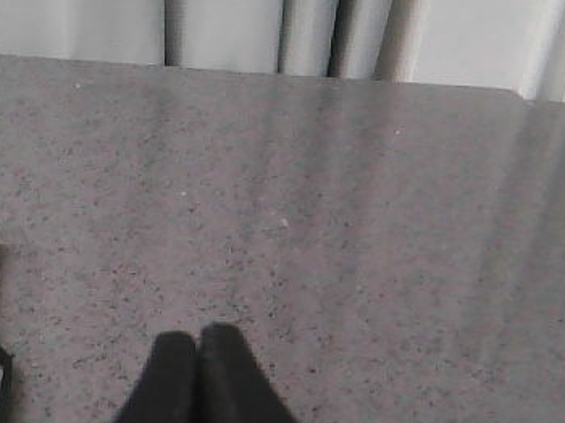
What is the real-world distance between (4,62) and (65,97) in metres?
0.097

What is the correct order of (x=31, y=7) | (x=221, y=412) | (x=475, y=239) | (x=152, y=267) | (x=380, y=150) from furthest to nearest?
(x=31, y=7)
(x=380, y=150)
(x=475, y=239)
(x=152, y=267)
(x=221, y=412)

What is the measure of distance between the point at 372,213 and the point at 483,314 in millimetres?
114

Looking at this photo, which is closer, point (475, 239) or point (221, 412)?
point (221, 412)

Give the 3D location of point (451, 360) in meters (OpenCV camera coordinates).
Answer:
(0.087, 0.078, 0.431)

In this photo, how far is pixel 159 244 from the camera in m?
0.481

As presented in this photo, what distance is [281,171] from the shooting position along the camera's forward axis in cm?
58.9

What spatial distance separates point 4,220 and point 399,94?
41.9 cm

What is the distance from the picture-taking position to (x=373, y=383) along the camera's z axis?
0.404 m

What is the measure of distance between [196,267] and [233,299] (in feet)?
0.118

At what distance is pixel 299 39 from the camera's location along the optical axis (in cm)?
75.7

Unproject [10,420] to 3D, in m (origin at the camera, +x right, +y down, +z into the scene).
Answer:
(-0.119, 0.092, 0.343)

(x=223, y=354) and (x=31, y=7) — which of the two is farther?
(x=31, y=7)

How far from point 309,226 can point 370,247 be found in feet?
0.139

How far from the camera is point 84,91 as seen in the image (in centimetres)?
66.6

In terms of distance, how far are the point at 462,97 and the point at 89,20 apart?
363mm

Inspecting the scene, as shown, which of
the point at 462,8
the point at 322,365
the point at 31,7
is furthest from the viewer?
the point at 462,8

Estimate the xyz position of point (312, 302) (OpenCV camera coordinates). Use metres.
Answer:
(0.017, 0.052, 0.455)

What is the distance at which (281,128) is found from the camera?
658 millimetres

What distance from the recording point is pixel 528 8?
774mm

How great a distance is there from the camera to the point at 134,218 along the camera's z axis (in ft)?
1.647

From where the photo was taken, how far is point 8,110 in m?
0.610

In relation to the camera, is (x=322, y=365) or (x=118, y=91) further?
(x=118, y=91)
